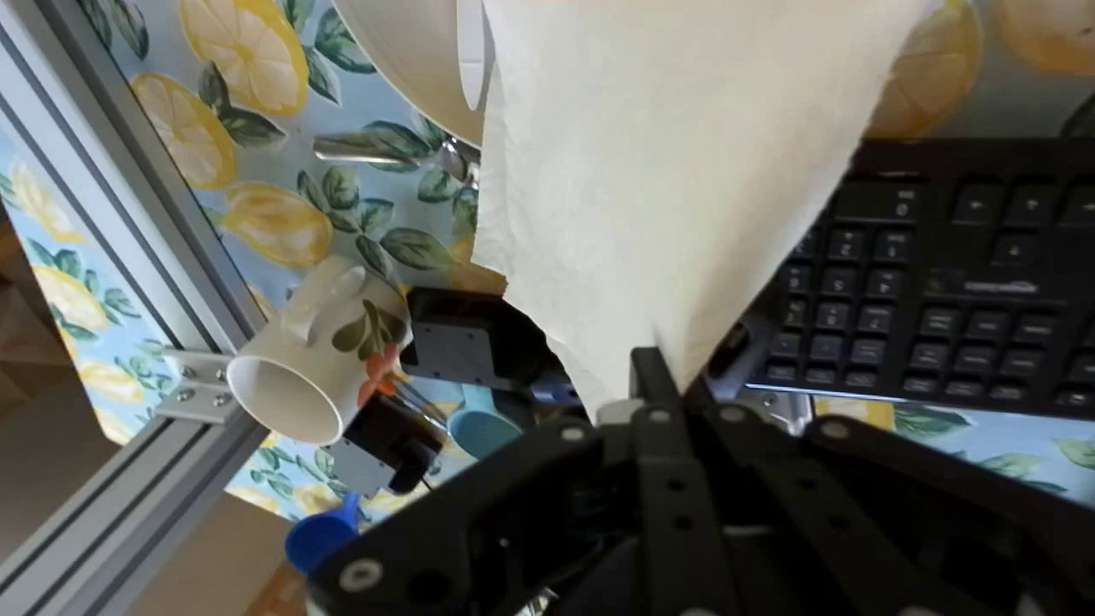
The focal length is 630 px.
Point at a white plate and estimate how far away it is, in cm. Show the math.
Position in the image: (405, 31)
Opposite edges: (391, 84), (456, 35)
Apparent span = √((456 - 391)² + (84 - 35)²) = 81 px
True span ≈ 4.0 cm
Distance = focal length · true span / apparent span = 630 · 4.0 / 81 = 31.1 cm
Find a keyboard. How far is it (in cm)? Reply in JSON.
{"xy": [933, 279], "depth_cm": 28.2}
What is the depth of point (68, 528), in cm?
44.2
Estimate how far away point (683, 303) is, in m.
0.157
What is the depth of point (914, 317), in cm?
29.4
